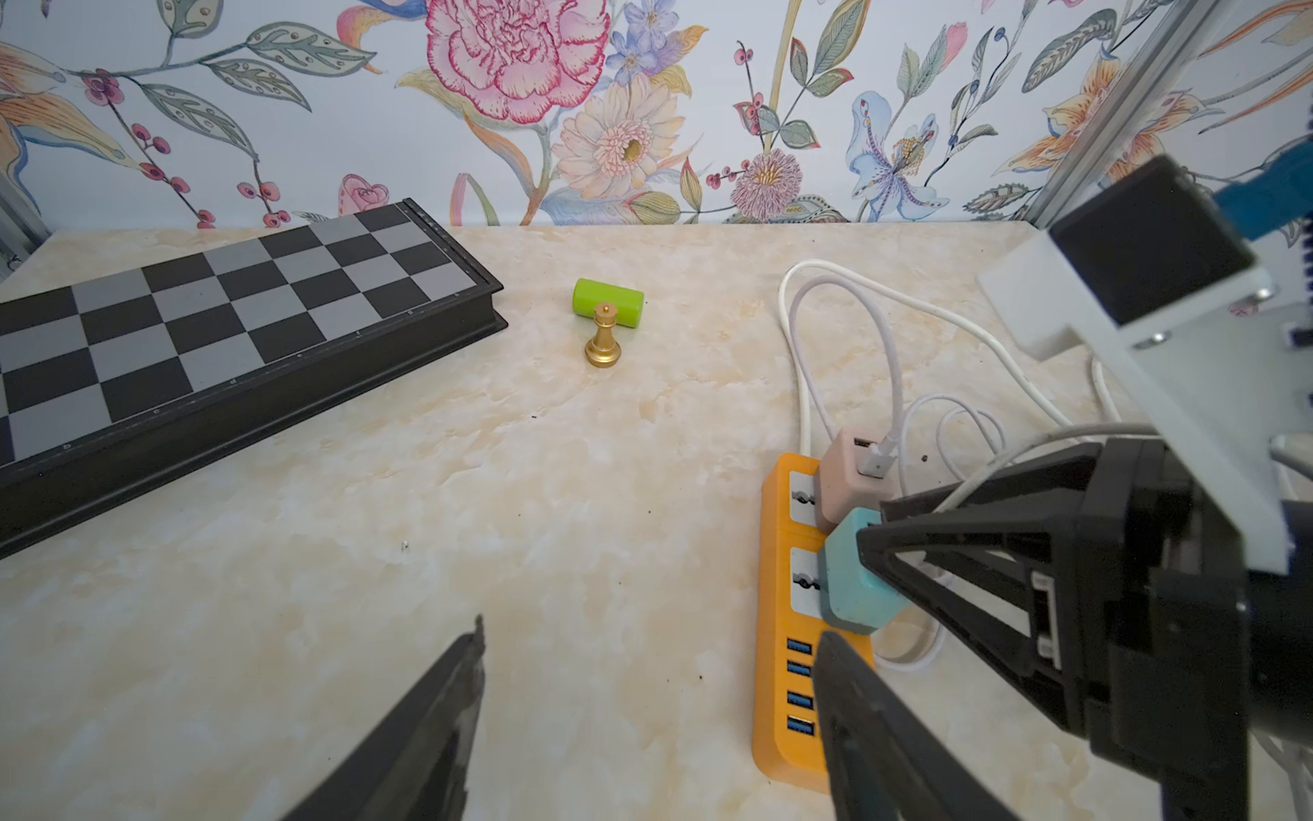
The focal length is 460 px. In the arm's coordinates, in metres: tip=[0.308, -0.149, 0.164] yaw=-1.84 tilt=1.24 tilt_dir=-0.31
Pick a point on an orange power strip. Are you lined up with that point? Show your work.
Orange power strip: at (786, 725)
Where the gripper would land if it went straight down: (605, 775)
Error right in the image ≈ 0.075 m
Error up in the image ≈ 0.013 m
Image right, in the arm's axes = (cos(yaw), sin(yaw)) = (cos(-1.84), sin(-1.84)) = (-0.266, -0.964)
Image up, in the arm's axes = (-sin(yaw), cos(yaw)) = (0.964, -0.266)
Move = error right × image right + error up × image up = 0.075 × (-0.266, -0.964) + 0.013 × (0.964, -0.266) = (-0.007, -0.076) m
Target = tip + move = (0.308, -0.149) + (-0.007, -0.076) = (0.301, -0.225) m
Distance to move = √((-0.007)² + (-0.076)²) = 0.076 m
Lined up (within 0.02 m)? 0.076 ≥ 0.02, so no
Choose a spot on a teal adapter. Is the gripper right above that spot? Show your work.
Teal adapter: at (859, 603)
Where the gripper would land if it went straight down: (605, 775)
Error right in the image ≈ 0.107 m
Error up in the image ≈ 0.053 m
Image right, in the arm's axes = (cos(yaw), sin(yaw)) = (cos(-1.84), sin(-1.84)) = (-0.266, -0.964)
Image up, in the arm's axes = (-sin(yaw), cos(yaw)) = (0.964, -0.266)
Move = error right × image right + error up × image up = 0.107 × (-0.266, -0.964) + 0.053 × (0.964, -0.266) = (0.023, -0.117) m
Target = tip + move = (0.308, -0.149) + (0.023, -0.117) = (0.331, -0.266) m
Distance to move = √(0.023² + (-0.117)²) = 0.119 m
Lined up (within 0.02 m)? 0.119 ≥ 0.02, so no
